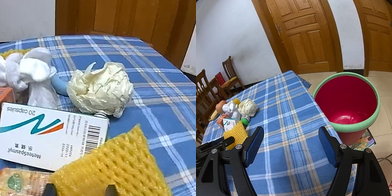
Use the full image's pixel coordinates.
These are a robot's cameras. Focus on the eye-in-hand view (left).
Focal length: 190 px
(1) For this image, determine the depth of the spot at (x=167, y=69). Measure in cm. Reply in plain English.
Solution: The spot at (x=167, y=69) lies at roughly 34.5 centimeters from the camera.
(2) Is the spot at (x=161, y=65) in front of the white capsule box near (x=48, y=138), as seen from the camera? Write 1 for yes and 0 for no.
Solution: 0
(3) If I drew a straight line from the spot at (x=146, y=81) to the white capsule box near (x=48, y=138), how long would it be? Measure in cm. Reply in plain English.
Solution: The 3D distance between the spot at (x=146, y=81) and the white capsule box near (x=48, y=138) comes to 19.8 centimeters.
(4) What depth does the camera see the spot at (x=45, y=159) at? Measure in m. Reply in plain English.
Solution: The z-distance from the camera to the spot at (x=45, y=159) is 0.136 meters.
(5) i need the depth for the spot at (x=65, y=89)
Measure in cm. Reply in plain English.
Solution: Measured from the camera, the spot at (x=65, y=89) is 22.8 centimeters away.
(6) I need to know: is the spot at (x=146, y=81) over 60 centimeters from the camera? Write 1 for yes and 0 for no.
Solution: 0
